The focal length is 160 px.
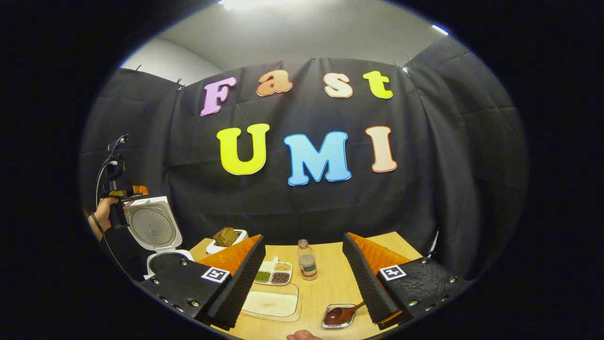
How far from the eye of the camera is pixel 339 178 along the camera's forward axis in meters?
0.824

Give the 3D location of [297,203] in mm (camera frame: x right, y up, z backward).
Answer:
(-29, -195, -834)

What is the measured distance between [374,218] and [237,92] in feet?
4.154

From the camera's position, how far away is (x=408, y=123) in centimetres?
79.5

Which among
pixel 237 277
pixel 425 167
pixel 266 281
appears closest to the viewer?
pixel 237 277

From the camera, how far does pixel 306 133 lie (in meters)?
0.838

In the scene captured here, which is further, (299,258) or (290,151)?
(290,151)

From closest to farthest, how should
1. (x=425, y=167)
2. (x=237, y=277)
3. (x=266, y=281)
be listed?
(x=237, y=277) → (x=266, y=281) → (x=425, y=167)

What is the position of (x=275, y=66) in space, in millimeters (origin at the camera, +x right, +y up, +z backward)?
(-200, 873, -837)

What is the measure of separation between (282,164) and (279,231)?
1.488 ft

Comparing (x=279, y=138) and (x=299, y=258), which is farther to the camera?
(x=279, y=138)

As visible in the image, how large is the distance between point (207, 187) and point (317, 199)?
673 mm

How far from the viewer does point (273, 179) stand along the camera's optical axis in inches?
32.97

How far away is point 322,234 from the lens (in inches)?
32.58

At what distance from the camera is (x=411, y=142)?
2.601 ft

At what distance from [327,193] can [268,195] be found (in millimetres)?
334

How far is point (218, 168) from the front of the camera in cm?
80.7

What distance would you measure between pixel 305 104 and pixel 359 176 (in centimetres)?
58.7

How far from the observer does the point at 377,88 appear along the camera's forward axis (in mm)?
824

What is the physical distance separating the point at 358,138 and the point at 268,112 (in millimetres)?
567

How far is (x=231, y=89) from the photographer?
2.620ft

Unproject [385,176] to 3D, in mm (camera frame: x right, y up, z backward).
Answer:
(483, -29, -804)
